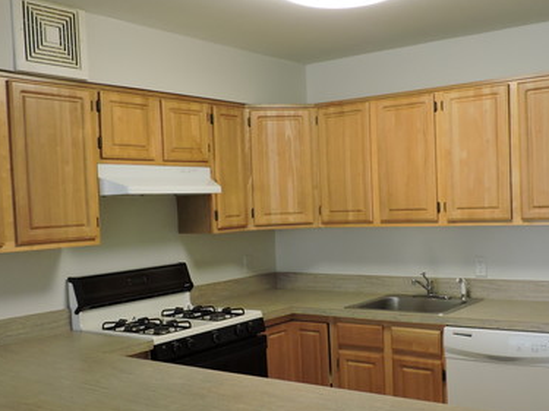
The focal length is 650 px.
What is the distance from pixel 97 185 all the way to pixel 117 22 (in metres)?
0.87

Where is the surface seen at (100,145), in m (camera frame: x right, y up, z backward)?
(-0.85, 0.29, -3.29)

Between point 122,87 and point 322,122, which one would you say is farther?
point 322,122

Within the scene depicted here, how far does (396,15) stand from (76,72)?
1.63m

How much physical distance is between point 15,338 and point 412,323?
1.99m

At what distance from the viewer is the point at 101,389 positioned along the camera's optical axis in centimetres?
224

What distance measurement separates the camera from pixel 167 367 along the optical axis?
2.49 metres

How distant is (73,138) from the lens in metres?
3.17

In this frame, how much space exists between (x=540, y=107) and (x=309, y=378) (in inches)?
79.6

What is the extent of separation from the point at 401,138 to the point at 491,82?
61 centimetres

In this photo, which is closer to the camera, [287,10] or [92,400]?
[92,400]

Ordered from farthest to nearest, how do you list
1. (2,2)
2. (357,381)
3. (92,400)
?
(357,381), (2,2), (92,400)

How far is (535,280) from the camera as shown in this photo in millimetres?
3677

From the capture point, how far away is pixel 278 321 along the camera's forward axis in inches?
150

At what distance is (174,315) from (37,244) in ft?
3.04

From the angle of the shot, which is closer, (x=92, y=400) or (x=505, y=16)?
(x=92, y=400)

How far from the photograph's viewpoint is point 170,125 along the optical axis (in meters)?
3.64

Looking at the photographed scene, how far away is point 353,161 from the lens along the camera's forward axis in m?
4.05

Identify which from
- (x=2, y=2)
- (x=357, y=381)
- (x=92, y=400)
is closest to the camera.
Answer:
(x=92, y=400)

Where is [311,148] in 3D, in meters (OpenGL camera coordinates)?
(0.24, 0.36, -4.20)

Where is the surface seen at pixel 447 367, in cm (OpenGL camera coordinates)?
(90, -85, -331)

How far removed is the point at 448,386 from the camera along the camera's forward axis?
3311mm

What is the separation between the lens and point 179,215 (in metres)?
4.02
